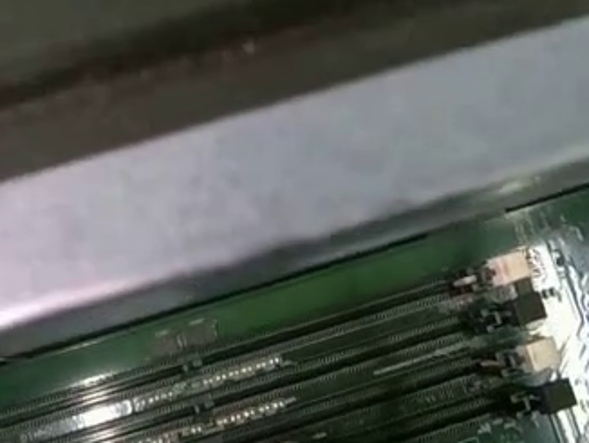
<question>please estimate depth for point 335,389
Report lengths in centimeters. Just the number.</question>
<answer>18</answer>
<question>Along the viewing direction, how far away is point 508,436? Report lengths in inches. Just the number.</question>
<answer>7</answer>
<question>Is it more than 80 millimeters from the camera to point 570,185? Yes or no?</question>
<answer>yes</answer>
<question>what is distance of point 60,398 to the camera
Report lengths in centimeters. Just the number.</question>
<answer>18</answer>
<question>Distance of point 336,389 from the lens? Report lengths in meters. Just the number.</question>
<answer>0.18</answer>
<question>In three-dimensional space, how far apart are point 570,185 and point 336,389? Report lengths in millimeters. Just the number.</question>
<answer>77</answer>
